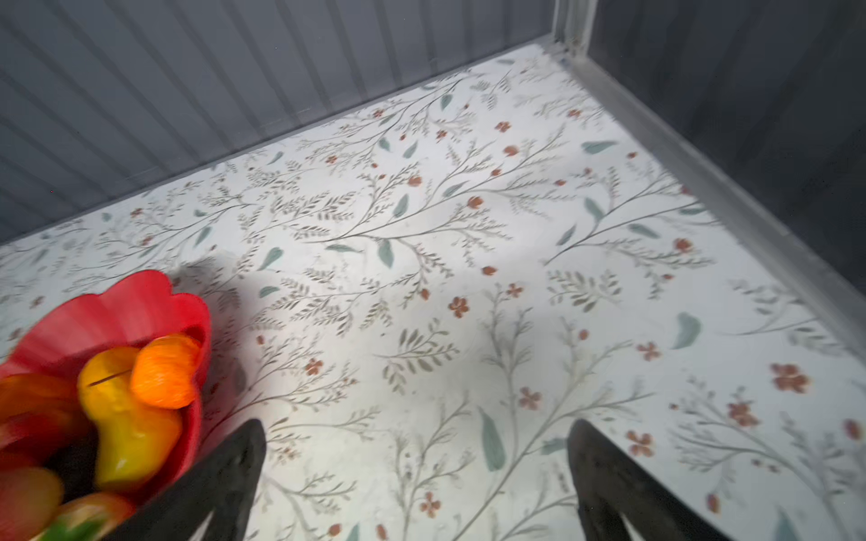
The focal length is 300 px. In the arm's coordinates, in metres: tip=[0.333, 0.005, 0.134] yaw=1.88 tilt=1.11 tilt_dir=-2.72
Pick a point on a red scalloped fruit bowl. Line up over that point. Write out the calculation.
Red scalloped fruit bowl: at (136, 312)
Going straight down, the gripper lands at: (456, 468)
Offset right in the image: about -0.284 m
Offset up in the image: about 0.119 m
Image right, in the arm's axes = (cos(yaw), sin(yaw)) = (cos(1.88), sin(1.88)) = (-0.304, 0.953)
Image up, in the arm's axes = (-sin(yaw), cos(yaw)) = (-0.953, -0.304)
Move = offset right * image right + offset up * image up = -0.284 * (-0.304, 0.953) + 0.119 * (-0.953, -0.304) = (-0.027, -0.307) m
Goal = tip + move = (0.333, 0.005) + (-0.027, -0.307) = (0.306, -0.302) m
Length of the move = sqrt((-0.027)^2 + (-0.307)^2) = 0.308 m
Already lined up (within 0.02 m)? 0.308 >= 0.02, so no
